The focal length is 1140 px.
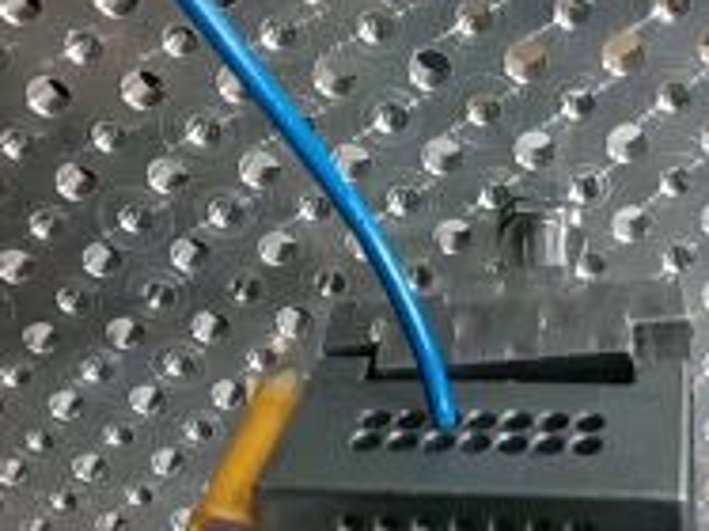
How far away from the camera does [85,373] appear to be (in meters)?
0.292

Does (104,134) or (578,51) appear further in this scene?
(104,134)

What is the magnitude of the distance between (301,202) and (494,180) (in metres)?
0.043

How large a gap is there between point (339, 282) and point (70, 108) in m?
0.069

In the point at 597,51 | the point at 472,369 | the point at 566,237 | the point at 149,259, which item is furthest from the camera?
the point at 149,259

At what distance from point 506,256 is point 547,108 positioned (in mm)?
36

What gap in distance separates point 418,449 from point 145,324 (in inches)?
6.37

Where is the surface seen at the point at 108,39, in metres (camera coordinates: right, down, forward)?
(-0.049, -0.046, 0.243)

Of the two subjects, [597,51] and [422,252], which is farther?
[422,252]

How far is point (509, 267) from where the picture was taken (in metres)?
0.255

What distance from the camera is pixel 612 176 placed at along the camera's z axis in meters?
0.243

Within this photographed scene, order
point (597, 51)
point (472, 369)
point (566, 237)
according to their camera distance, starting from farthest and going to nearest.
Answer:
point (566, 237) → point (597, 51) → point (472, 369)

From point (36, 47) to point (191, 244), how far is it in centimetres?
5.3

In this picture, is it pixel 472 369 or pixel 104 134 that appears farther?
pixel 104 134

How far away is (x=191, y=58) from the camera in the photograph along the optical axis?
0.243 meters

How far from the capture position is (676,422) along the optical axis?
0.125 meters

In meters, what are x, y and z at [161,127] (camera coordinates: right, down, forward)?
(-0.041, -0.030, 0.252)

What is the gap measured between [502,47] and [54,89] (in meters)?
0.097

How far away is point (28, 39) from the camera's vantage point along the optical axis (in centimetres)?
24.6

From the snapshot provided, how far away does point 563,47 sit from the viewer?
23.0cm

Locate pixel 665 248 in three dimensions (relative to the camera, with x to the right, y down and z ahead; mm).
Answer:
(70, -4, 251)

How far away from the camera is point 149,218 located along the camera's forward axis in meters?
0.266

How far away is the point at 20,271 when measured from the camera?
0.279 metres
